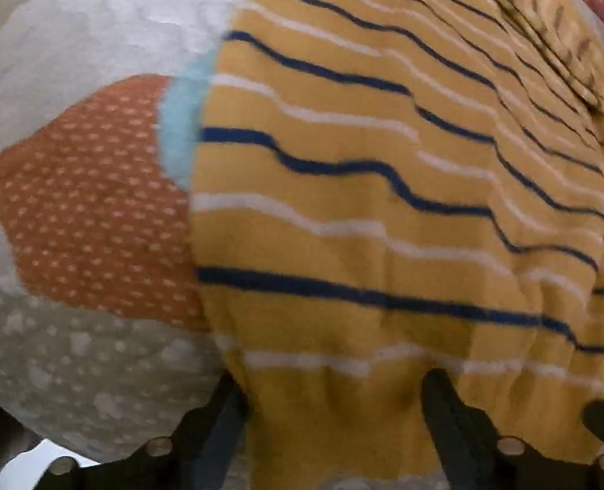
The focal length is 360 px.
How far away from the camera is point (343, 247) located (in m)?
0.109

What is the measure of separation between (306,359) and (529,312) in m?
0.092

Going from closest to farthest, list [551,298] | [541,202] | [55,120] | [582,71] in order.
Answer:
[55,120] < [551,298] < [541,202] < [582,71]

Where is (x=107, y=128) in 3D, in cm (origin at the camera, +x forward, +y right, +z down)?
(10.1, -6.4, -3.9)

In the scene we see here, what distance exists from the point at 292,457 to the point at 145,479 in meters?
0.060

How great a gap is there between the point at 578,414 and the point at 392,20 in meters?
0.230

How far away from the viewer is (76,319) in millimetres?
100

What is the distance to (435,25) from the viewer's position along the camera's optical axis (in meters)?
0.150

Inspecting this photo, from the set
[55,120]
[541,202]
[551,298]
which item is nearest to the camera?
[55,120]

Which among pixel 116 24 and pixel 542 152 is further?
pixel 542 152

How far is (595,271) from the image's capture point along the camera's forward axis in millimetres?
140

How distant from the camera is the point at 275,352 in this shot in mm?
104

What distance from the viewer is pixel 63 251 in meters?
0.097

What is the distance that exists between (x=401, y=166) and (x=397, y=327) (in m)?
0.055

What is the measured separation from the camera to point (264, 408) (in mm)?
104

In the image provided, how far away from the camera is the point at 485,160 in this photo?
132mm

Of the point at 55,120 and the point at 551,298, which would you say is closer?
the point at 55,120

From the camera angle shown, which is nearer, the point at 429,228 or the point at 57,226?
the point at 57,226

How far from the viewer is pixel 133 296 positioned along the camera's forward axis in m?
0.104

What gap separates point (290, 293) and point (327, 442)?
0.185ft

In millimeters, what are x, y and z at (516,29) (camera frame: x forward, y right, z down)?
(206, 160, -176)

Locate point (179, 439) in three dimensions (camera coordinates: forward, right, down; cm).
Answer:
(7.8, -3.2, 4.8)

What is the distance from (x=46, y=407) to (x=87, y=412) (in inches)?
0.87
